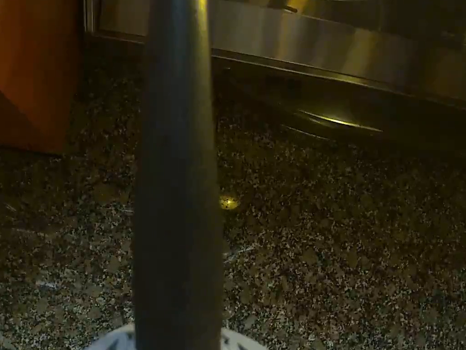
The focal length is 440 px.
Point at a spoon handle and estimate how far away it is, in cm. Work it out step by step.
Position in the image: (176, 161)
Opposite edges: (133, 232), (222, 232)
Size in the image = 222 - 133 = 89 px
Actual size ≈ 2.1 cm
Depth = focal length * actual size / size in the image = 440 * 2.1 / 89 = 10.4 cm
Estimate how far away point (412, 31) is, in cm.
50.1
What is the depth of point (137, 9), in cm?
52.6
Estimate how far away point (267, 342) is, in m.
0.55
